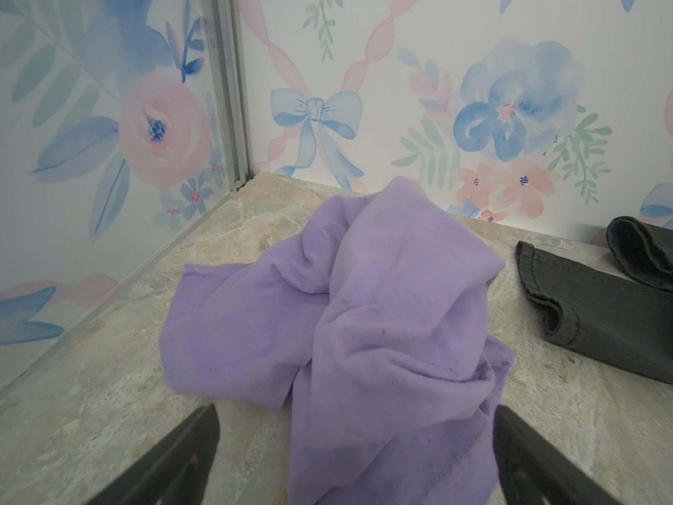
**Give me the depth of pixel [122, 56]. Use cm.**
~29.2 cm

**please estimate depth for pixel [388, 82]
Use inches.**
~15.5 in

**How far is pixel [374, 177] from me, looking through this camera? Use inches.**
~18.4 in

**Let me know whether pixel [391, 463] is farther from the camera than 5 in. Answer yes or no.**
yes

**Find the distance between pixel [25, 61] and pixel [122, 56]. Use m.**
~0.086 m

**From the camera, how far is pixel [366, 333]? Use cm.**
~14.2 cm

